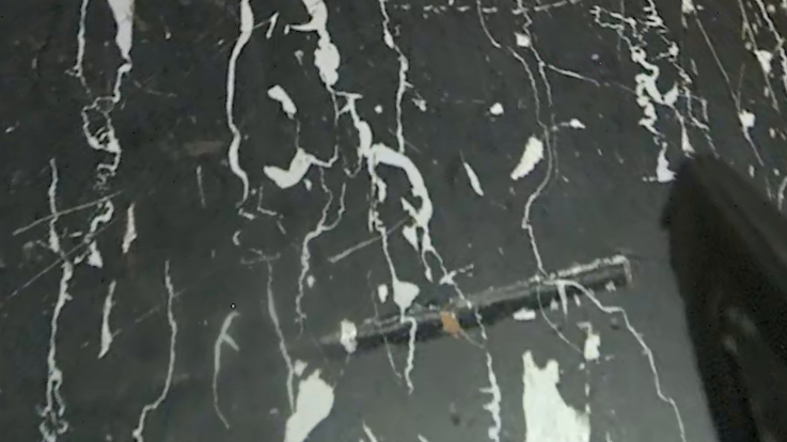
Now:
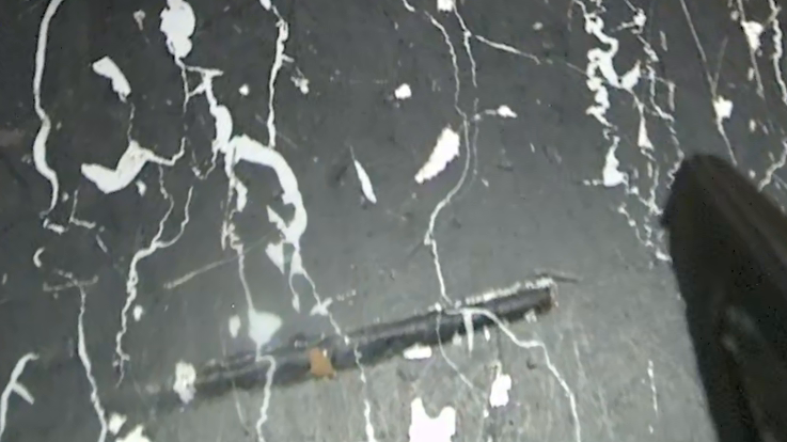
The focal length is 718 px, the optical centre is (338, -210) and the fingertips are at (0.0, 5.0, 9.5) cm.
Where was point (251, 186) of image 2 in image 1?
[388, 183]
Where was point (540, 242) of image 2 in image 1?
[613, 227]
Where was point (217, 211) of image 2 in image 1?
[364, 202]
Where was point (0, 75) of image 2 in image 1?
[203, 100]
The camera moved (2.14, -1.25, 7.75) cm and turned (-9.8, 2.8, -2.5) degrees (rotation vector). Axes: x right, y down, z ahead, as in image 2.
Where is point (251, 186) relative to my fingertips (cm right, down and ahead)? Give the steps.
Match in image 1: (388, 183)
Lens distortion: small
With the camera's turn undone = (388, 183) rotated by (9.8, -2.8, 2.5) degrees = (337, 36)
Parallax in y = 36 - 186 = -150 px
Pixels from centre = 36 - (-210) = 246 px
Depth = (focal length * move down - pixels from centre * move ahead) / parallax = (718 * (-1.25) - 246 * 7.75) / (-150) = (-897.5 - 1906.5) / (-150) = -2804 / (-150) = 18.7 cm
Right of the camera ~ -2.3 cm
Down from the camera ~ 9.7 cm
From the fingertips = (right, down, depth) - fingertips = (-2.3, 9.7, 18.7) - (0.0, 5.0, 9.5) = (-2.3, 4.7, 9.2) cm
Would closing now pinch that exact spot? no
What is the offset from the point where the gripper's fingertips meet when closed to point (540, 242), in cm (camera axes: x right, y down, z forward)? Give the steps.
Match in image 1: (613, 227)
Lens distortion: small
With the camera's turn undone = (613, 227) rotated by (9.8, -2.8, 2.5) degrees = (538, 77)
Parallax in y = 77 - 242 = -165 px
Pixels from centre = 77 - (-210) = 287 px
Depth = (focal length * move down - pixels from centre * move ahead) / parallax = (718 * (-1.25) - 287 * 7.75) / (-165) = (-897.5 - 2224.25) / (-165) = -3121.75 / (-165) = 18.9 cm
Right of the camera ~ 5.4 cm
Down from the camera ~ 11.2 cm
From the fingertips = (right, down, depth) - fingertips = (5.4, 11.2, 18.9) - (0.0, 5.0, 9.5) = (5.4, 6.2, 9.4) cm
Would closing now pinch that exact spot? no
